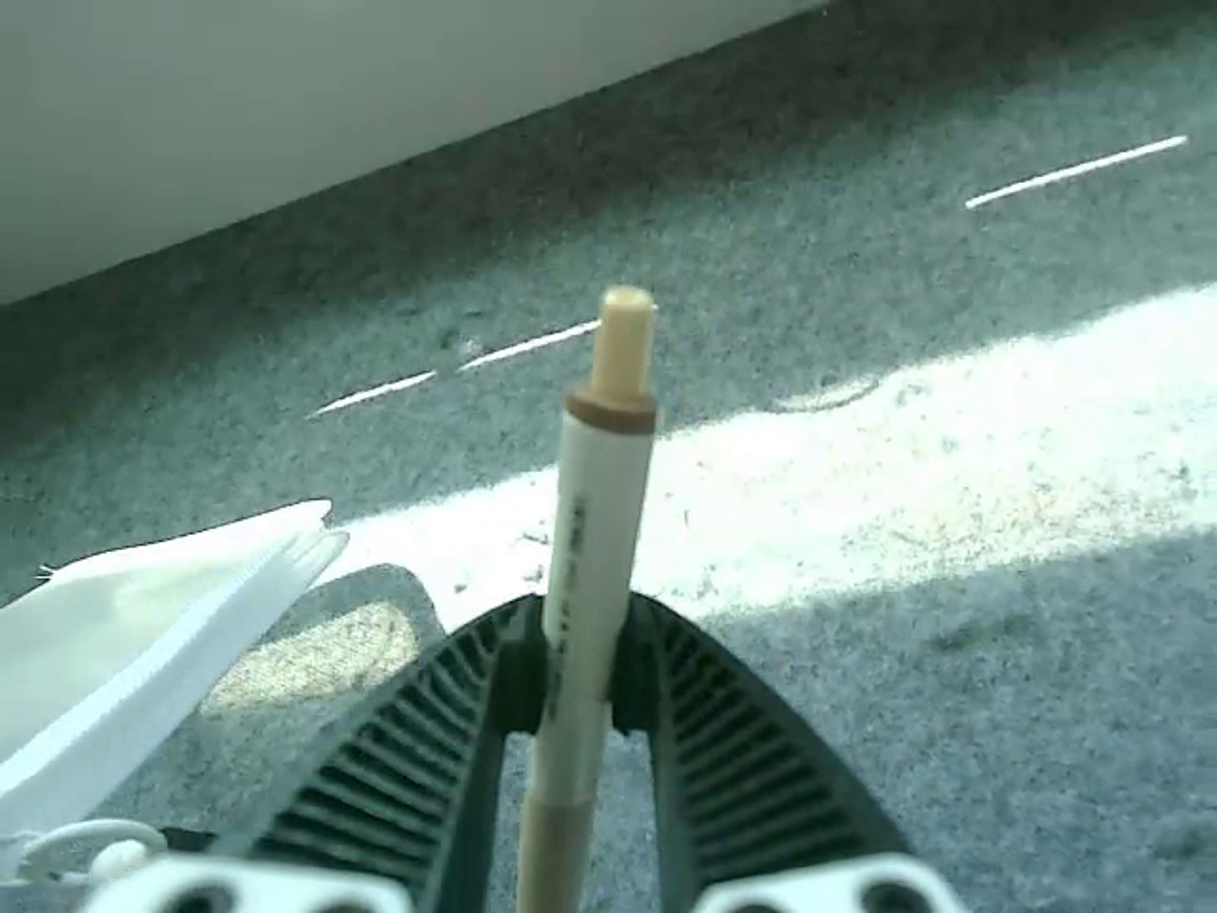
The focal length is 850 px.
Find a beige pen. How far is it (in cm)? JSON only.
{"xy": [592, 476], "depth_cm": 11.1}
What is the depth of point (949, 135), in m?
0.38
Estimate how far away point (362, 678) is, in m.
0.34
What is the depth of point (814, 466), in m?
0.33
